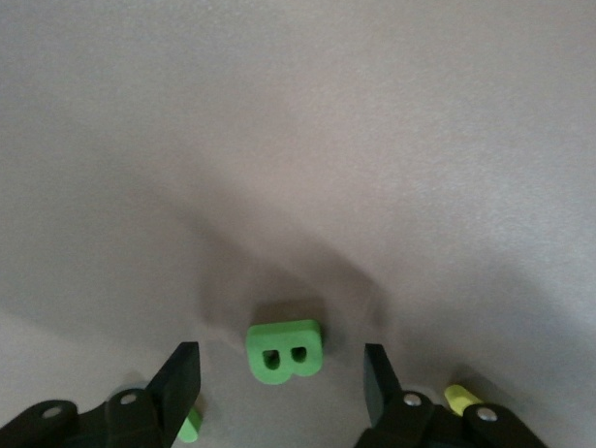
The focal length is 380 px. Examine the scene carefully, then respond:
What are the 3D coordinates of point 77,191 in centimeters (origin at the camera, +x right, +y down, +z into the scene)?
(-8.6, -1.3, 14.7)

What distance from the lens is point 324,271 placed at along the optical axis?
15.3 centimetres

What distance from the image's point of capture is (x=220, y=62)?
133mm

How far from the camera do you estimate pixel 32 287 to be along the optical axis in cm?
15.9

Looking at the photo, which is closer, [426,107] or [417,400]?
[417,400]

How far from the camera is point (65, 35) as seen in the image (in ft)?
0.43

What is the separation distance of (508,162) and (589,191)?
0.114ft

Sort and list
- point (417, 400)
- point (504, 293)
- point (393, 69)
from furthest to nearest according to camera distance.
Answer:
point (504, 293), point (393, 69), point (417, 400)

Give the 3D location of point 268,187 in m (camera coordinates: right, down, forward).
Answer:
(-0.011, -0.014, 0.144)

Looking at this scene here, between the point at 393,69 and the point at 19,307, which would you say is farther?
the point at 19,307

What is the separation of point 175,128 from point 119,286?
7.0 cm

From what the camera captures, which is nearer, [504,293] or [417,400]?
[417,400]

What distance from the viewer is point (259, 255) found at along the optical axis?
152 mm

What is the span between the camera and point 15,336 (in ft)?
0.54

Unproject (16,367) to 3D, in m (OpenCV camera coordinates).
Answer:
(-0.127, 0.065, 0.170)

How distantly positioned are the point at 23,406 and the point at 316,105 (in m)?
0.19

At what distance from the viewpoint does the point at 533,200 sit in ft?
0.47

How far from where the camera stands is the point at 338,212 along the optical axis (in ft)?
0.48

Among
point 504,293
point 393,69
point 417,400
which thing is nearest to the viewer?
point 417,400

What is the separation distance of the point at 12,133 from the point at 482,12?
6.85 inches

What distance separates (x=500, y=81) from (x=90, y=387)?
8.37 inches

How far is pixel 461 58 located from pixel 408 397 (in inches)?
4.48

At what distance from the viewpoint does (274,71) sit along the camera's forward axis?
0.13m
